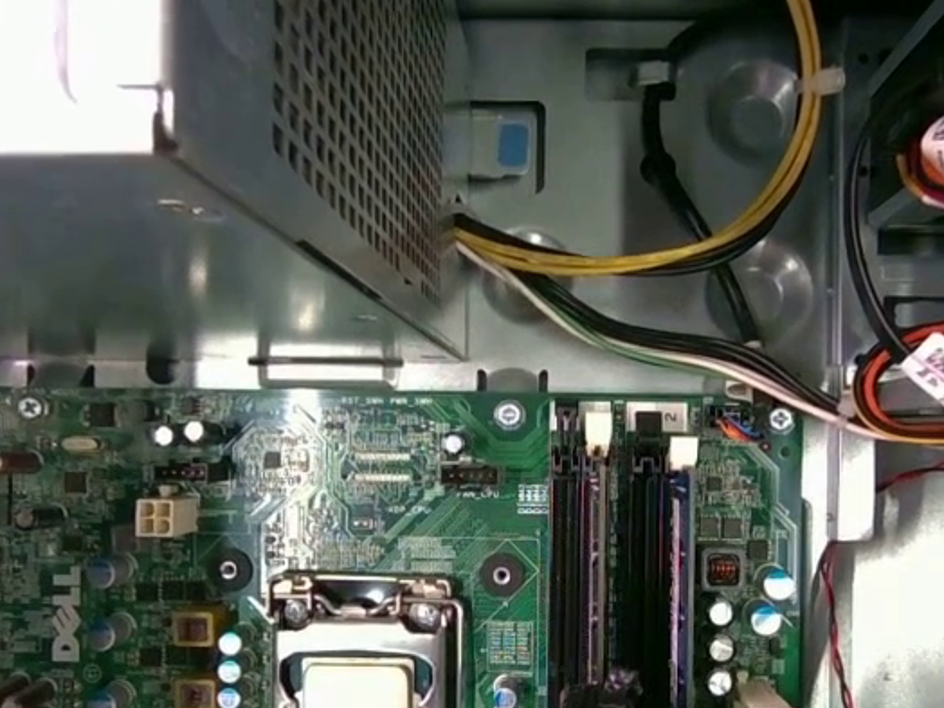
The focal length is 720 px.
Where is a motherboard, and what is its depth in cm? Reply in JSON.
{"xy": [262, 604], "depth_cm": 19.4}
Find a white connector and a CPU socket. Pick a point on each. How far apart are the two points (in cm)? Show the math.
White connector: pixel (166, 517), depth ≈ 18.3 cm
CPU socket: pixel (366, 645), depth ≈ 18.8 cm
Gap in the image plane ≈ 6.1 cm
Depth gap = 18.8 - 18.3 = 0.5 cm
Distance = √(gap in the image plane² + depth gap²) = √(6.1² + 0.5²) = 6.1 cm
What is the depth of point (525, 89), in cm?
20.4
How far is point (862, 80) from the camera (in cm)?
19.4
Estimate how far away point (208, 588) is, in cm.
19.5
